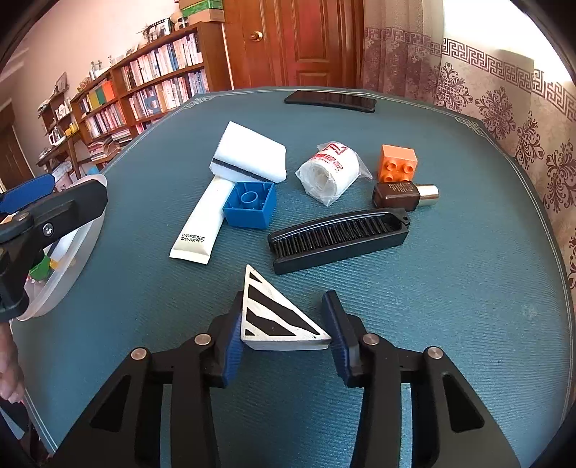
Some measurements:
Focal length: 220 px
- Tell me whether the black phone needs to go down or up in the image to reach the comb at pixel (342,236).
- down
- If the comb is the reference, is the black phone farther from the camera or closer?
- farther
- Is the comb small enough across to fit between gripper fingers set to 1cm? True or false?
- false
